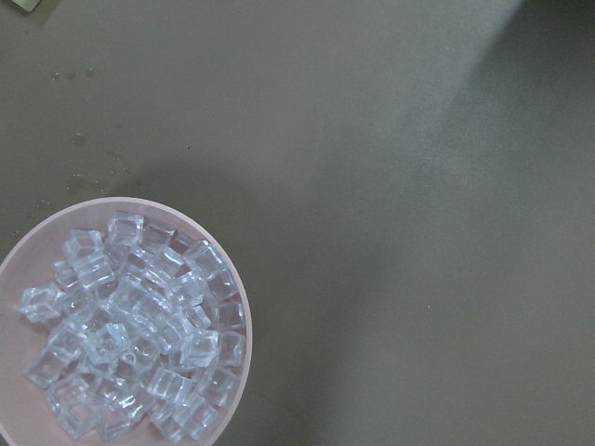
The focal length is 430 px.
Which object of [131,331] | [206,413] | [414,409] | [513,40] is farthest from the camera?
[513,40]

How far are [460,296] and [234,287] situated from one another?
19.5 centimetres

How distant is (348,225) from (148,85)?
0.239 m

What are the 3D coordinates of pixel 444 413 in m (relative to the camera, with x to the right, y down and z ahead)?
(0.123, 0.161, 0.360)

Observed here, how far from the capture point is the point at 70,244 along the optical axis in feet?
1.110

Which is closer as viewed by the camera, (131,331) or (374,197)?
(131,331)

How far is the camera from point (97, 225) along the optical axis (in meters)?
0.340

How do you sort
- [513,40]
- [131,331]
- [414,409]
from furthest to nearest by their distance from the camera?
[513,40]
[414,409]
[131,331]

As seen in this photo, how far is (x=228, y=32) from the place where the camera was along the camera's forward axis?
0.422 m

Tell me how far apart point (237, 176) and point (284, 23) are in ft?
0.514

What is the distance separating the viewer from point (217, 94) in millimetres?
415

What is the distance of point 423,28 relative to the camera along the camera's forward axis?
405 millimetres

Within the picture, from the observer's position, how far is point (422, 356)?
1.206 feet

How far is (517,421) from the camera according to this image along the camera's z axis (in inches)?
13.95

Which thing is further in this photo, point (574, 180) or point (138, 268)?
point (574, 180)

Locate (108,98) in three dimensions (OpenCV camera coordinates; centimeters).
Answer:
(-18.8, -12.1, 42.5)

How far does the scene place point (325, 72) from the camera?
1.337ft

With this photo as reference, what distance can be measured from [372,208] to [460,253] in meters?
0.086

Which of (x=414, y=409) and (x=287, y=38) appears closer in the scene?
(x=414, y=409)

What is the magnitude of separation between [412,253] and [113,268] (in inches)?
9.85

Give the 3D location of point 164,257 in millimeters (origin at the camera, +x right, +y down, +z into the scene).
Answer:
(-107, 29, 343)

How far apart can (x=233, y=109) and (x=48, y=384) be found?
0.921 ft

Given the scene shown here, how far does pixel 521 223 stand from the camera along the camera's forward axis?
1.227ft
